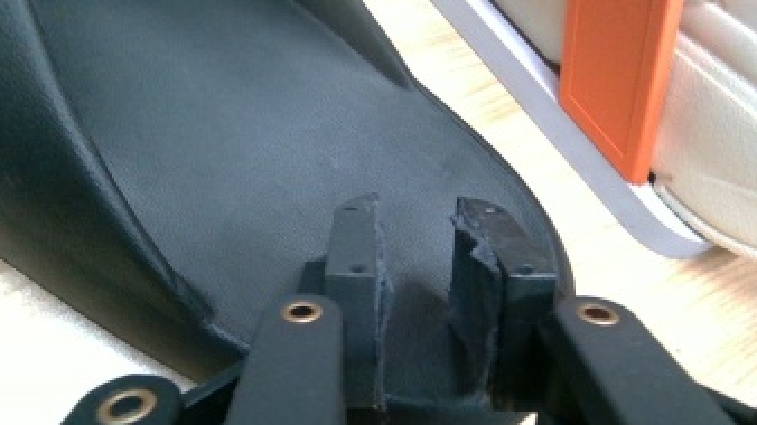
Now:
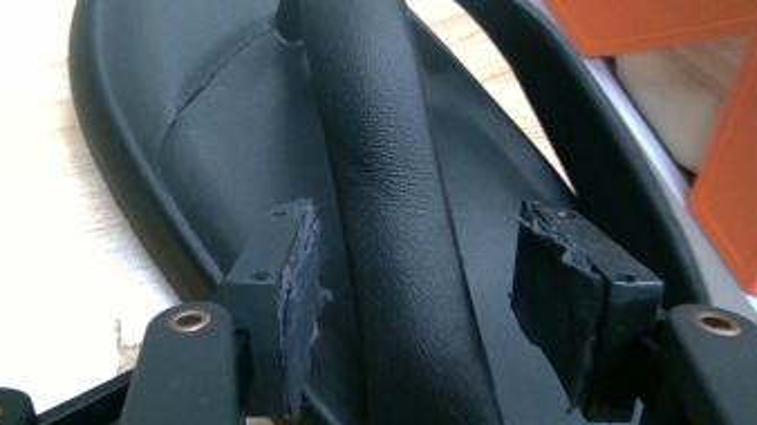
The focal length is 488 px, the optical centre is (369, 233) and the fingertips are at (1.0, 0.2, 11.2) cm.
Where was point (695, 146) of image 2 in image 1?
[556, 37]
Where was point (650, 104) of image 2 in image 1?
out of view
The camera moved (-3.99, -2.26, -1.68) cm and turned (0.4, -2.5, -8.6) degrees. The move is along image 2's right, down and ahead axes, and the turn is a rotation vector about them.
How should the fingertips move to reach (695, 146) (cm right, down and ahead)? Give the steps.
Match in image 1: (556, 37)
Lens distortion: small
Without the rotation = (556, 37) rotated by (-0.4, 2.5, 8.6) degrees = (608, 69)
Disparity in x = 608 − 695 = -87 px
Pixels from centre = 608 − 369 = 239 px
Depth = (focal length × move right − pixels from centre × move ahead) ÷ disparity = (488 × (-3.99) − 239 × (-1.68)) ÷ (-87) = (-1947.12 − (-401.52)) ÷ (-87) = -1545.6 ÷ (-87) = 17.8 cm
Right of the camera = (x − centre x) × depth ÷ focal length = (695 − 369) × 17.8 ÷ 488 = 11.9 cm
Down from the camera = (y − centre y) × depth ÷ focal length = (146 − 233) × 17.8 ÷ 488 = -3.2 cm
From the fingertips = (right, down, depth) − fingertips = (11.9, -3.2, 17.8) − (1.0, 0.2, 11.2) = (10.9, -3.4, 6.6) cm
Between the fingers? no
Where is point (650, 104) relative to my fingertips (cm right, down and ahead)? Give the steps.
Match in image 1: out of view, so can't triangulate
Depth ≈ 18.9 cm
Right of the camera ≈ 11.0 cm
Down from the camera ≈ -5.1 cm
From the fingertips = (right, down, depth) − fingertips = (11.0, -5.1, 18.9) − (1.0, 0.2, 11.2) = (10.0, -5.3, 7.7) cm
Between the fingers? no
